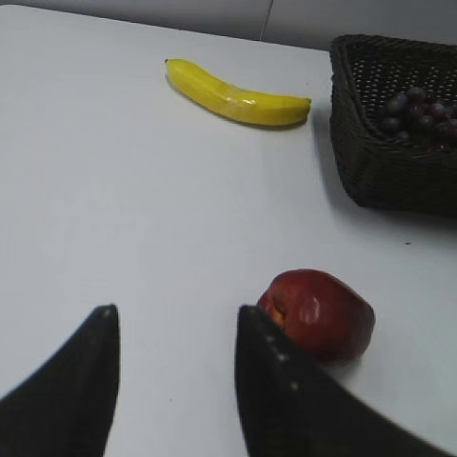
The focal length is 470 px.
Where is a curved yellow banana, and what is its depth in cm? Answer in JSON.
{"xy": [236, 92], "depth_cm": 51.0}
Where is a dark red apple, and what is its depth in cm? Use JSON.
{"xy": [318, 313], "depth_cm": 30.0}
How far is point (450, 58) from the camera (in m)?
0.495
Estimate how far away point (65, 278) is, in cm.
37.8
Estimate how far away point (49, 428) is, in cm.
6.7
